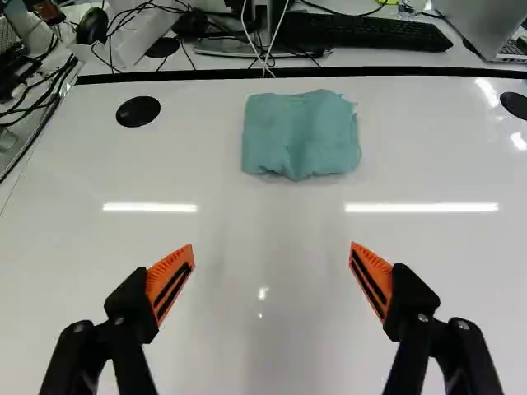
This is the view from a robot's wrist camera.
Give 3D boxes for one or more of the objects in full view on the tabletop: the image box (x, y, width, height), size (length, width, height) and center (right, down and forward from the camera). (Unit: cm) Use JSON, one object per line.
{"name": "teal folded cloth", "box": [241, 90, 120, 90], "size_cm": [20.5, 18.4, 3.1], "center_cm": [6.8, -11.7, 35.9]}

